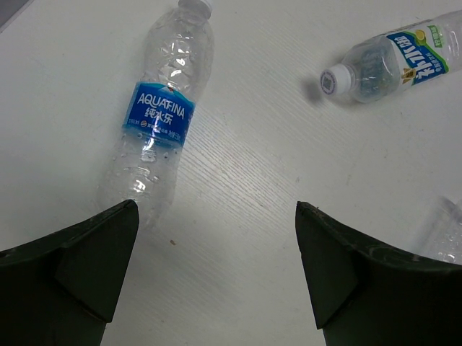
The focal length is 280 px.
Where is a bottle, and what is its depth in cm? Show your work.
Pixel: (393, 61)
Edges: (386, 33), (404, 89)
Apparent span = sqrt((404 - 386)^2 + (89 - 33)^2) = 59 px
True span ≈ 5.9 cm
Depth = focal length * true span / apparent span = 280 * 5.9 / 59 = 28.0 cm
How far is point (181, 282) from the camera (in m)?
0.29
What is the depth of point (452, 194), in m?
0.37
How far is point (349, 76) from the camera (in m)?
0.28
